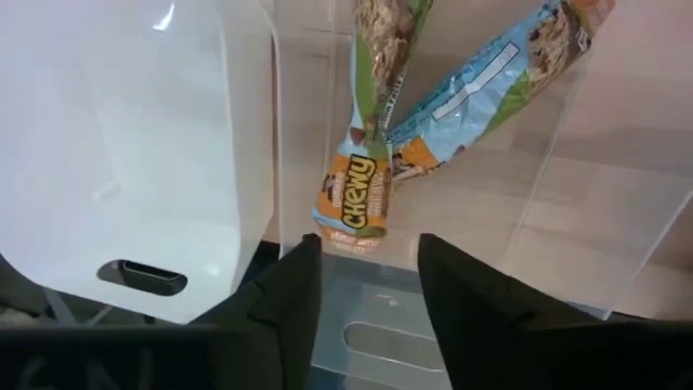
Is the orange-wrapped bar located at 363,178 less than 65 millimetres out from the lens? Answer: No
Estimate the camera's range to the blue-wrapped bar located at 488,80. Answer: I'd estimate 148 millimetres.
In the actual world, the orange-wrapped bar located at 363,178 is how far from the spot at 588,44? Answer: Close to 105 millimetres.
